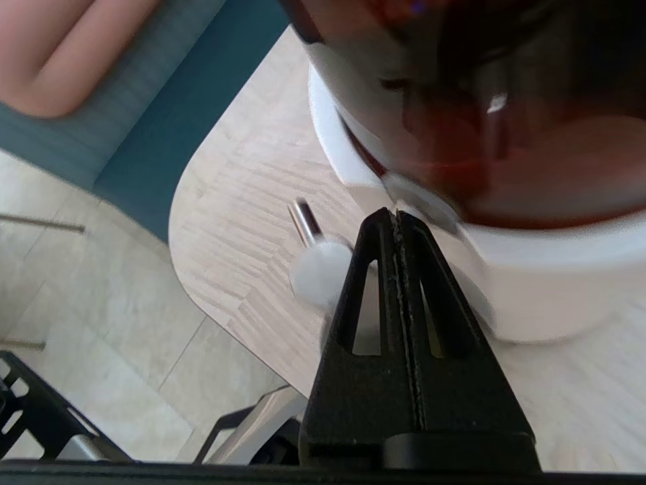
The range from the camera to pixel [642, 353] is 30.5 centimeters.
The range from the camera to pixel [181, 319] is 147.4 centimeters.
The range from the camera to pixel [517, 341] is 33.0 centimeters.
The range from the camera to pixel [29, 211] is 202.5 centimeters.
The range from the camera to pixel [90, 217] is 183.1 centimeters.
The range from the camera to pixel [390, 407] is 7.3 centimeters.
